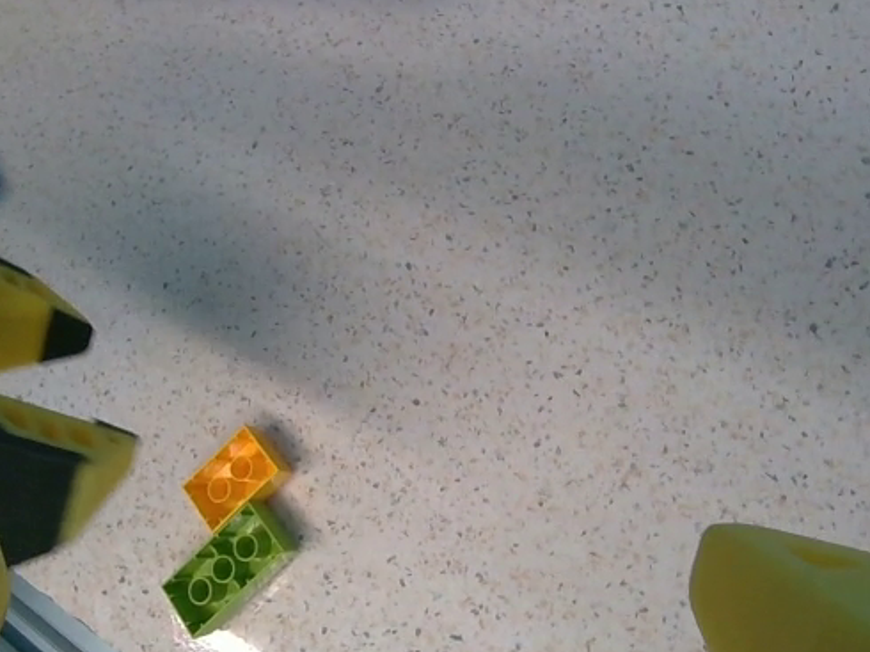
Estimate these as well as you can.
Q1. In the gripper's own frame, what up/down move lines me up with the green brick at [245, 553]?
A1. down: 19.4 centimeters

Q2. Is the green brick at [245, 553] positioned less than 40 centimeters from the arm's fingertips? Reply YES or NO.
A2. YES

